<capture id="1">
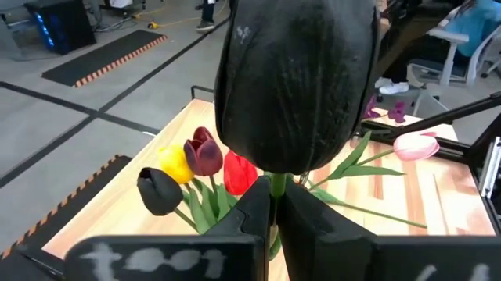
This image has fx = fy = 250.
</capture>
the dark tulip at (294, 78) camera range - 2.9in.
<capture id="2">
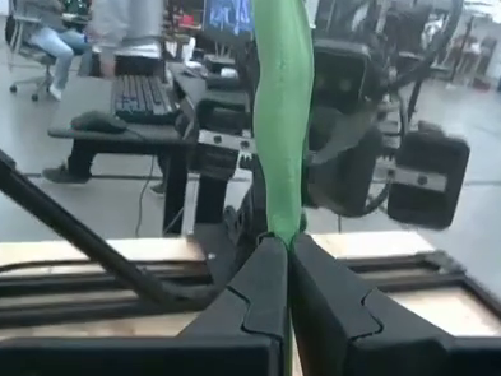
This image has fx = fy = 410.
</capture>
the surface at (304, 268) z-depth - 3.4in.
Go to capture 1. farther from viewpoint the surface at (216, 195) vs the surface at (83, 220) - The surface at (83, 220).
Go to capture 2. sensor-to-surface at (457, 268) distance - 28.2in.
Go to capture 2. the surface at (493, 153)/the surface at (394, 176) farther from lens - The surface at (493, 153).
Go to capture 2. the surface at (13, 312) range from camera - 18.5in.
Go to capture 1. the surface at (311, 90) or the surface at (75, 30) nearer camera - The surface at (311, 90).
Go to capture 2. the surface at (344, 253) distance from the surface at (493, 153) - 190.8in.
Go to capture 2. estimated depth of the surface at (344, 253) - 28.7in.
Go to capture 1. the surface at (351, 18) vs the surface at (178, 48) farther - The surface at (178, 48).
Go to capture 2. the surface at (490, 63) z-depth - 192.8in.
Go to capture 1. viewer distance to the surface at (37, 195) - 58.8in.
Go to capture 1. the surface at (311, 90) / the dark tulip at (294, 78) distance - 0.3in.
